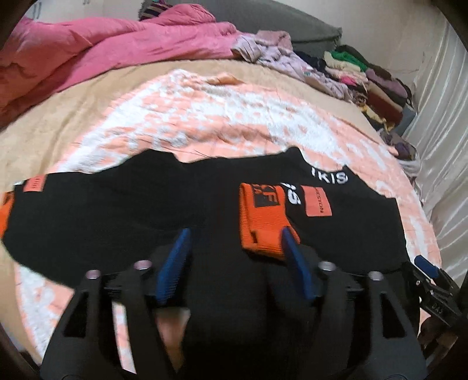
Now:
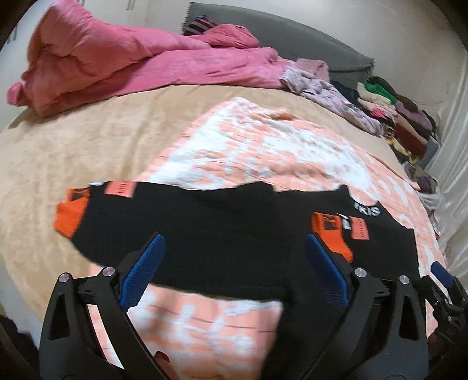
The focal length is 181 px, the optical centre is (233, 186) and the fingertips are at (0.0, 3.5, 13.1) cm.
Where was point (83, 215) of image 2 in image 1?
[8, 217]
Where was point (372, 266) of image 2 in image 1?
[338, 248]
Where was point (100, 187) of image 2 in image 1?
[21, 186]
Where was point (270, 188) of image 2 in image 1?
[169, 158]
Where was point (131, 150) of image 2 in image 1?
[52, 143]
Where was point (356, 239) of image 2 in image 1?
[312, 217]
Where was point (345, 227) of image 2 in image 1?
[292, 201]
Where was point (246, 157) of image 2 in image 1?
[158, 127]
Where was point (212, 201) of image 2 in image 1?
[102, 182]
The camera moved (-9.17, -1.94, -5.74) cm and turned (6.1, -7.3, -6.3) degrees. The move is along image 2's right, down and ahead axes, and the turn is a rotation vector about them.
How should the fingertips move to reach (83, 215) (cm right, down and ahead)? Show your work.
Match in image 1: (8, 217)
Lens distortion: too large to triangulate
Estimated depth ~ 17.6 cm
Right of the camera ~ -20.2 cm
Down from the camera ~ 4.0 cm
From the fingertips = (right, down, depth) - fingertips = (-20.2, 4.0, 17.6) - (0.0, 3.5, 13.1) = (-20.2, 0.5, 4.5) cm
Between the fingers? no
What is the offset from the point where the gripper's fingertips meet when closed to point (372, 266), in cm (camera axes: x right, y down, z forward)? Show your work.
Match in image 1: (338, 248)
Lens distortion: too large to triangulate
Estimated depth ~ 20.6 cm
Right of the camera ~ 22.5 cm
Down from the camera ~ 13.0 cm
From the fingertips = (right, down, depth) - fingertips = (22.5, 13.0, 20.6) - (0.0, 3.5, 13.1) = (22.5, 9.5, 7.5) cm
Between the fingers? no
